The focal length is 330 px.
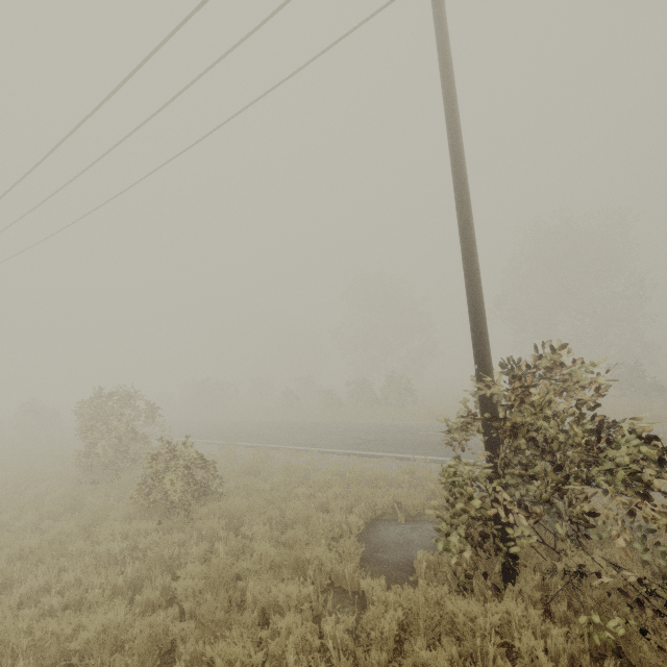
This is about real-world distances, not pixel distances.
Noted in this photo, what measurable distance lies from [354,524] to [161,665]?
4.10 metres

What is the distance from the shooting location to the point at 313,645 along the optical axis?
4141 millimetres

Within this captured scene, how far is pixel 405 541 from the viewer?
703cm

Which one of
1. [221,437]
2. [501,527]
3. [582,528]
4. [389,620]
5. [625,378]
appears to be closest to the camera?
[389,620]

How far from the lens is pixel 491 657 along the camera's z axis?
12.2 ft

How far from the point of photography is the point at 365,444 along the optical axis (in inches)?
565

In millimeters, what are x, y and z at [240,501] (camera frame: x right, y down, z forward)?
(-2286, 4124, 8172)

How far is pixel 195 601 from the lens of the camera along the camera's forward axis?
16.8 feet

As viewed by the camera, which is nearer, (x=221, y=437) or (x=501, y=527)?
(x=501, y=527)

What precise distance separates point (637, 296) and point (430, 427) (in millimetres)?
27313

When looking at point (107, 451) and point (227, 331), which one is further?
point (227, 331)

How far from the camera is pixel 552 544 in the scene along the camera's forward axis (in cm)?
575

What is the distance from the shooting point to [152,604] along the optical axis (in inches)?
207

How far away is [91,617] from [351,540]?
393 cm

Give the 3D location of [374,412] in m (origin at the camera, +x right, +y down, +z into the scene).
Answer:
(3.00, 5.74, 24.31)

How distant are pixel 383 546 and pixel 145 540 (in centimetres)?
481

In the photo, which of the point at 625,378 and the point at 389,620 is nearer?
the point at 389,620

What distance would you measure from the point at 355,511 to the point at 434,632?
3735mm

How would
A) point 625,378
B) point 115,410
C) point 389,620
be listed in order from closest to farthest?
point 389,620 < point 115,410 < point 625,378

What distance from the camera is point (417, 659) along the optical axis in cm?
373

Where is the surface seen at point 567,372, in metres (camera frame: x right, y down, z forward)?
(3.22, 0.54, 4.59)

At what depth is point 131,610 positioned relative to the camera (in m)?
5.00
